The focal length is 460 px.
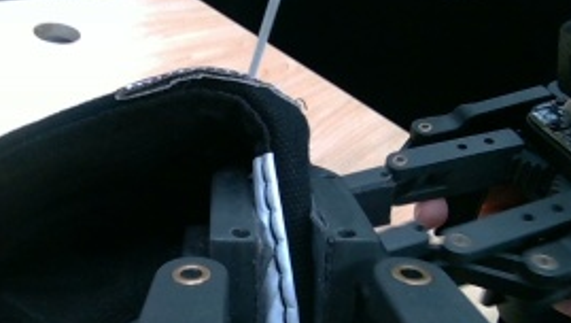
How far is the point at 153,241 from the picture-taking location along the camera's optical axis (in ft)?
0.453

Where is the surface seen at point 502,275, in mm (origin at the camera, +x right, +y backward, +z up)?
(64, -146, -34)

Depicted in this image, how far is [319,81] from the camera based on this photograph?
0.589m

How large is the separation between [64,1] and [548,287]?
57.7cm

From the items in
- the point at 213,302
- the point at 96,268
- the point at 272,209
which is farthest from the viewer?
the point at 96,268

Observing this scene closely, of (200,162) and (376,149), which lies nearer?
(200,162)

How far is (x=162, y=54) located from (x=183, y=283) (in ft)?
1.593

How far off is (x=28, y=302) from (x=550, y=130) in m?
0.186

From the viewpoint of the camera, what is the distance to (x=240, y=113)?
0.096 metres

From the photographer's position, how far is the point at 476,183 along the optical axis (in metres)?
0.192

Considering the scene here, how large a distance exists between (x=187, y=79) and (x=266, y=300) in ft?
0.149

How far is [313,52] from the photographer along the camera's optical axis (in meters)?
1.273

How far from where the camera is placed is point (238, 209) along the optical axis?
0.284 feet

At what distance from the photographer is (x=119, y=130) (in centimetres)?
9.4

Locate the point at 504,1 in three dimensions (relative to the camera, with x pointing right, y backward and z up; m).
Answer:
(0.465, -1.069, 0.345)

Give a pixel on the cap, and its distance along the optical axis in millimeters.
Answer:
(52, 209), 111 millimeters

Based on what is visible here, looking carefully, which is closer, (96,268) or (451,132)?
(96,268)

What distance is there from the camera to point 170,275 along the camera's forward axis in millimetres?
67
